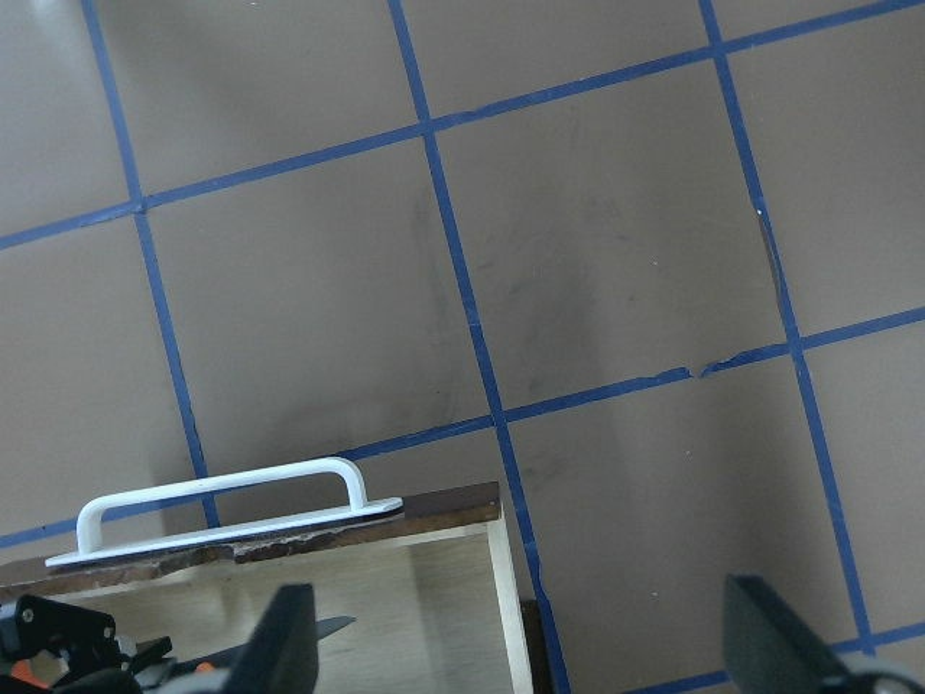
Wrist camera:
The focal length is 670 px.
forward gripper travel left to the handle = 8.8 in
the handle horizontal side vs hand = left
